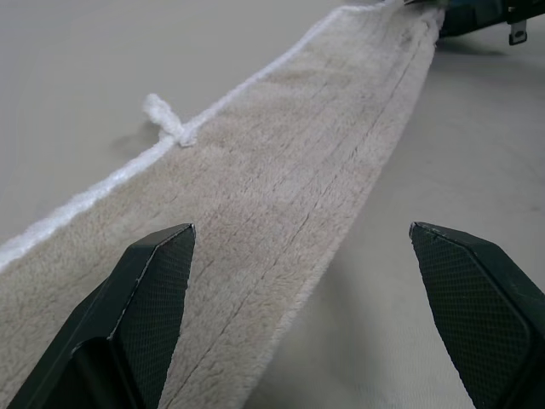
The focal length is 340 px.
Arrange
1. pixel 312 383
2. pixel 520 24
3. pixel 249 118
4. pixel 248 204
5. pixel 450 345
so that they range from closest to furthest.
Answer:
pixel 450 345 < pixel 312 383 < pixel 248 204 < pixel 249 118 < pixel 520 24

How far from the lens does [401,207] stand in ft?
0.529

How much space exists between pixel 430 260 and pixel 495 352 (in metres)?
0.031

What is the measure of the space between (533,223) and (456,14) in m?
0.202

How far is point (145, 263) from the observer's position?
7.0cm

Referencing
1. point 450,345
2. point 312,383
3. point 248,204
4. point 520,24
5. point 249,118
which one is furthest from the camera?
point 520,24

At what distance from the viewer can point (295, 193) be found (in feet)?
0.512

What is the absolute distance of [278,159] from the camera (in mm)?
173

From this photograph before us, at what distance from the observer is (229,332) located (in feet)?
0.375

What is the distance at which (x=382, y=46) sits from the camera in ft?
0.907

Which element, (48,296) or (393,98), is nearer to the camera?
(48,296)

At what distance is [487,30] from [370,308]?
31.6 centimetres

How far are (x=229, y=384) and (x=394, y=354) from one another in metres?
0.060

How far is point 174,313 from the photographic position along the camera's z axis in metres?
0.083

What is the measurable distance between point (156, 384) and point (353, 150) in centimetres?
14.9

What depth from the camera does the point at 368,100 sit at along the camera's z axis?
0.218 m

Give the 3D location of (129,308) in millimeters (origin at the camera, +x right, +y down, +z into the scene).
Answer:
(-26, 19, 61)

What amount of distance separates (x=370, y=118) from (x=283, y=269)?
121 millimetres

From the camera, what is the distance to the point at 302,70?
0.245 metres

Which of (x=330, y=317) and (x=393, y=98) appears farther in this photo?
(x=393, y=98)

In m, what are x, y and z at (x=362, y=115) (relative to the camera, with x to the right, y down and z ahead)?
(0.055, -0.056, 0.206)

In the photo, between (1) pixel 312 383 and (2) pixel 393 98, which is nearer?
(1) pixel 312 383

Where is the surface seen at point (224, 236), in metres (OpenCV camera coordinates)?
(-0.020, 0.012, 0.138)
